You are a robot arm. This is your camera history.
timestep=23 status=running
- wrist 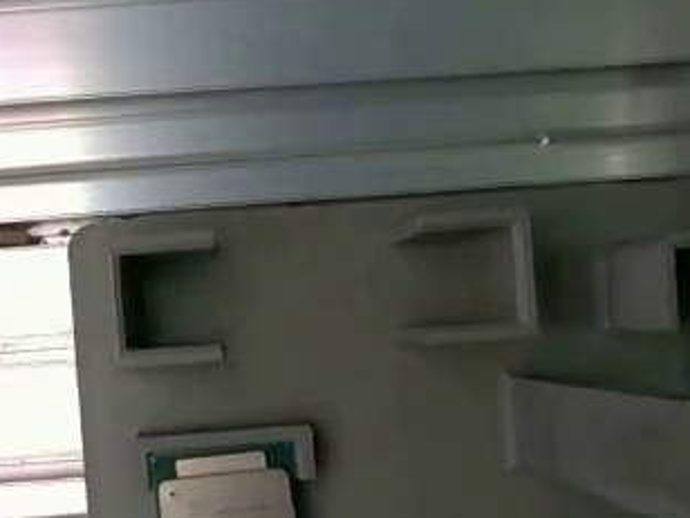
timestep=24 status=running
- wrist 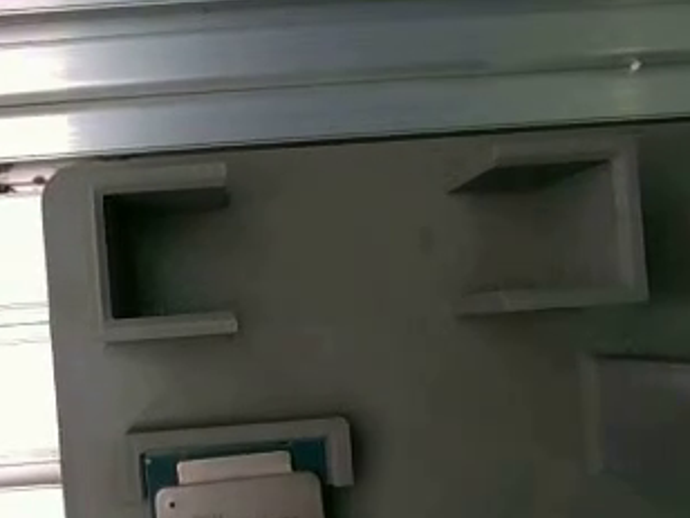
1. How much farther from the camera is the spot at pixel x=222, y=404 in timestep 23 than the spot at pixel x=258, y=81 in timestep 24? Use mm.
43
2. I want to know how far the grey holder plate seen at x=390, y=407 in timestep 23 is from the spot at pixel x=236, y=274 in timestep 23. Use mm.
68
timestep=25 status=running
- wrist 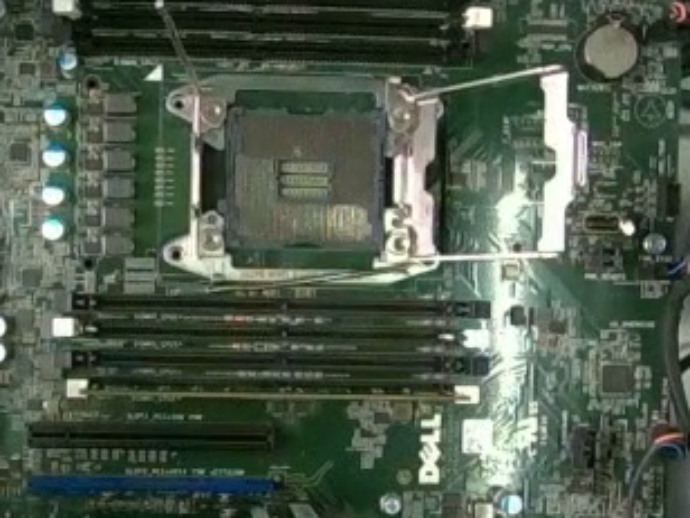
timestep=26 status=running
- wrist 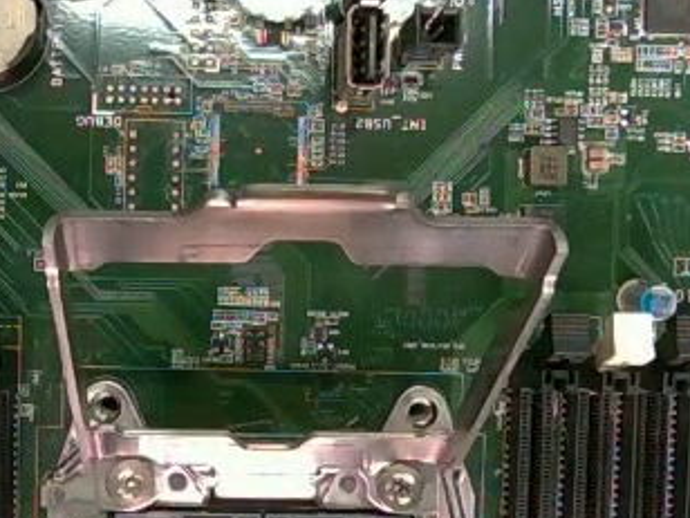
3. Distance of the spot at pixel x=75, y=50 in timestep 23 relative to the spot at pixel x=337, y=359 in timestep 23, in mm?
136
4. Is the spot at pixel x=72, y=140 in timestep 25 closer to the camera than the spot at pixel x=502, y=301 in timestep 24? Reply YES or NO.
NO
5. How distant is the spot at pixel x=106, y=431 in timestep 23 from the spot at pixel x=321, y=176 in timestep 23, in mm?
112
